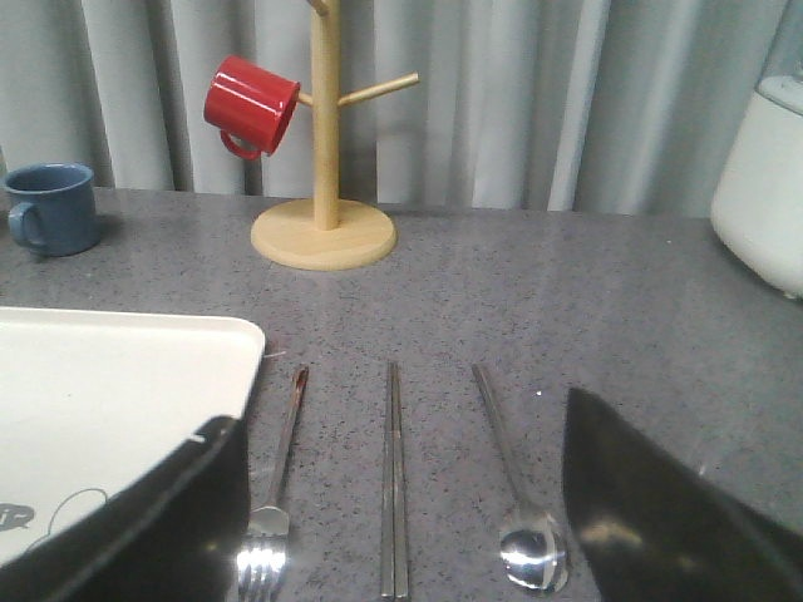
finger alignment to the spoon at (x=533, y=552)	right: 6.9cm, down: 18.1cm
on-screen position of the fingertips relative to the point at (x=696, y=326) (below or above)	below
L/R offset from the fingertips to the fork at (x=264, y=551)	left: 7.4cm
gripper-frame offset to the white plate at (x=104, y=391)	left: 20.2cm, down: 14.3cm, forward: 26.8cm
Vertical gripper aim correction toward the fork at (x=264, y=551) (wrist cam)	down
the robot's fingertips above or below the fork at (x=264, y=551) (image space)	above
